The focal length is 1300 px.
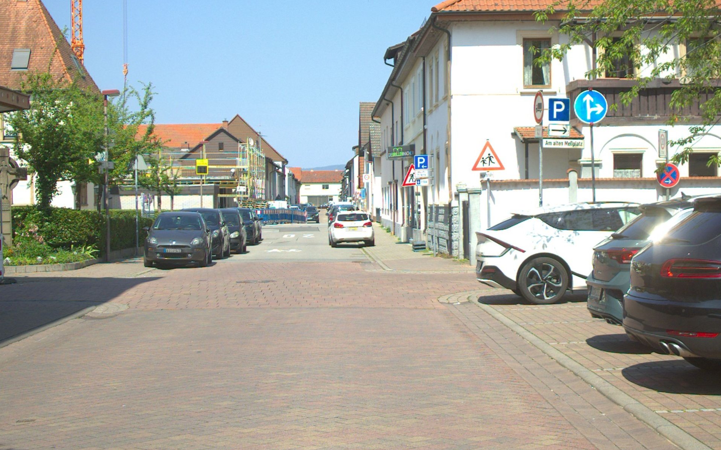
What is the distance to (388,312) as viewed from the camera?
744 inches

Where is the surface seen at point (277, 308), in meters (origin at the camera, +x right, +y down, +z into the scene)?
(-1.24, 1.24, 19.45)

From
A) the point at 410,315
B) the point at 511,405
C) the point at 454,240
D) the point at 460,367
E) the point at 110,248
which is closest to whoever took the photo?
the point at 511,405

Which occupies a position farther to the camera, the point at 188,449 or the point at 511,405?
the point at 511,405

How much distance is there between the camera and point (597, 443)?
828 centimetres

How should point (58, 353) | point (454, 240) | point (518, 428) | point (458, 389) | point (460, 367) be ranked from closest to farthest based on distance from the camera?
point (518, 428) < point (458, 389) < point (460, 367) < point (58, 353) < point (454, 240)

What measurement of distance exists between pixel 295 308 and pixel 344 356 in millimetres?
6188

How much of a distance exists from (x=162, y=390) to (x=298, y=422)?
2.14m

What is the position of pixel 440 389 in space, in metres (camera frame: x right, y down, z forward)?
(0.66, 1.36, 10.79)

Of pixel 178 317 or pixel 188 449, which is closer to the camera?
pixel 188 449

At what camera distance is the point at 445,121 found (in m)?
41.8

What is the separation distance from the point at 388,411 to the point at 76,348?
5.98 meters

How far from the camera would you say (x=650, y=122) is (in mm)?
34020

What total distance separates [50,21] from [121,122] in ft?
117

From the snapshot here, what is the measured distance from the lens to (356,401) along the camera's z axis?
9.98 meters

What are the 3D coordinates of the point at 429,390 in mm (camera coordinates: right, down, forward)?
(574, 1362, 10746)

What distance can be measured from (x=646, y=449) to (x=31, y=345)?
8892 millimetres

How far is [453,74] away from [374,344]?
81.8 ft

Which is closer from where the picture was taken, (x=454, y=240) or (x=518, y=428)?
(x=518, y=428)

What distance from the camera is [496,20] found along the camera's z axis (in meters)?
35.4

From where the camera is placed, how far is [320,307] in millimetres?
19494

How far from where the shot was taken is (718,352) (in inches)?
378

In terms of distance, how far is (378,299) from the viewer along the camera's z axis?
70.4 ft
